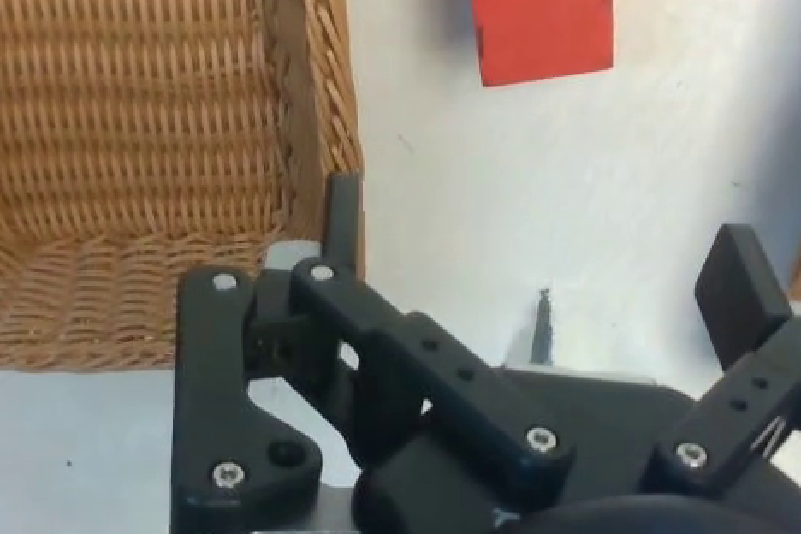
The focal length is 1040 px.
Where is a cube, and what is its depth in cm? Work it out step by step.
Location: (543, 7)
Edges: (473, 12), (613, 8)
Apparent size = √((613 − 473)² + (12 − 8)²) = 140 px
Real size ≈ 4.8 cm
Depth = focal length × real size ÷ apparent size = 1040 × 4.8 ÷ 140 = 35.7 cm
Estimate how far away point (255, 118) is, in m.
0.429
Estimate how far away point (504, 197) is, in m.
0.468
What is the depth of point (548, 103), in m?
0.438
